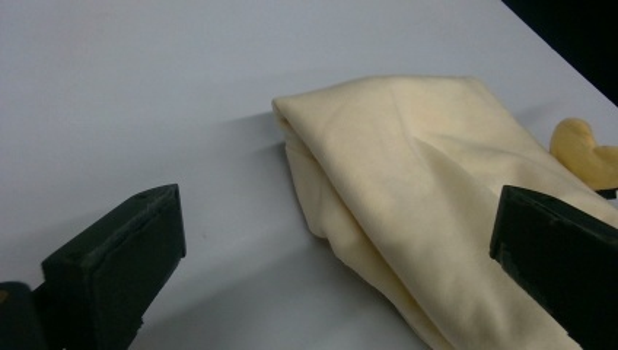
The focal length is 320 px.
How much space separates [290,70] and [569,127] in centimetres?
17.0

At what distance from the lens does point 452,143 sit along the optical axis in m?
0.181

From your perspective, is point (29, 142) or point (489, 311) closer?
point (489, 311)

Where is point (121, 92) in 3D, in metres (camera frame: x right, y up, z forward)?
(-0.091, 0.040, 0.153)

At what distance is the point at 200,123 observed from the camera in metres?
0.160

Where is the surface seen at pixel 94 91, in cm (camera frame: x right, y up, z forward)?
(-10.1, 3.9, 14.8)

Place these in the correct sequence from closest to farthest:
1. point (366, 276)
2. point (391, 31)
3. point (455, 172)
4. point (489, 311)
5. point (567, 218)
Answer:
1. point (567, 218)
2. point (489, 311)
3. point (366, 276)
4. point (455, 172)
5. point (391, 31)

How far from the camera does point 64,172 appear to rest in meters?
0.125

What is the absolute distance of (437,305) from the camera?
10.2 cm

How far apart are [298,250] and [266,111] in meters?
0.082

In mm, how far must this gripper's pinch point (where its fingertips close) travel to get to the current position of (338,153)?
23

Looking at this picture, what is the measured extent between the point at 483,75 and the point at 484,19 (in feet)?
0.480

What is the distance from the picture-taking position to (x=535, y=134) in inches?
11.18

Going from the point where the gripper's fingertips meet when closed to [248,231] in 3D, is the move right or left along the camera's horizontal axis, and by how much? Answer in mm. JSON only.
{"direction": "left", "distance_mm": 37}

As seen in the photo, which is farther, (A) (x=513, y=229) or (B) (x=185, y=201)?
(B) (x=185, y=201)

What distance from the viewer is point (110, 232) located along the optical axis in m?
0.061

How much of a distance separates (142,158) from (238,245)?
0.190 feet

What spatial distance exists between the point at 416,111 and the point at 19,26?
0.679 feet

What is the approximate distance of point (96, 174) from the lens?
0.129 meters

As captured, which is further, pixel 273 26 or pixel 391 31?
pixel 391 31

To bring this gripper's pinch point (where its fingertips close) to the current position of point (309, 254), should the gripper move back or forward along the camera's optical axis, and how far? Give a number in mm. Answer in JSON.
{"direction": "forward", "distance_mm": 31}

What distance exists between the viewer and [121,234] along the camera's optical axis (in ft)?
0.202

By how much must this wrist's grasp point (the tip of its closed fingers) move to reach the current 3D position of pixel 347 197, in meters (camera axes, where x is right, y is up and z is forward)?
(0.005, -0.002, 0.011)

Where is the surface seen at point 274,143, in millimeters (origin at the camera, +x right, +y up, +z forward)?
(-18, 17, 170)

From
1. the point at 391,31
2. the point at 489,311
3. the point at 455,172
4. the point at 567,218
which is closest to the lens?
the point at 567,218

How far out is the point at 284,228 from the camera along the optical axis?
0.146 metres

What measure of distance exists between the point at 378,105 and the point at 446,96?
0.068 meters
